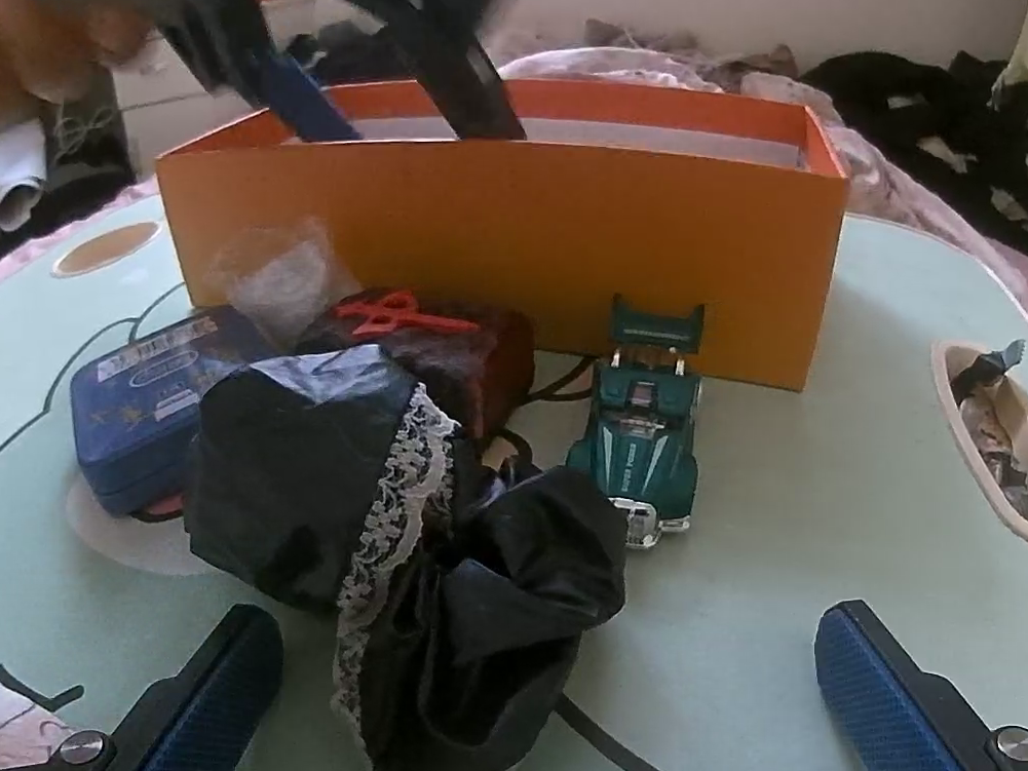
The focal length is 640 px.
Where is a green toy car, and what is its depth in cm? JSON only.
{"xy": [637, 455], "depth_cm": 13.4}
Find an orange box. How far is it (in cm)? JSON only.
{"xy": [568, 219], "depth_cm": 16.6}
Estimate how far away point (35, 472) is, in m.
0.16
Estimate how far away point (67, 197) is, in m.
1.24
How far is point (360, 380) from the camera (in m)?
0.10
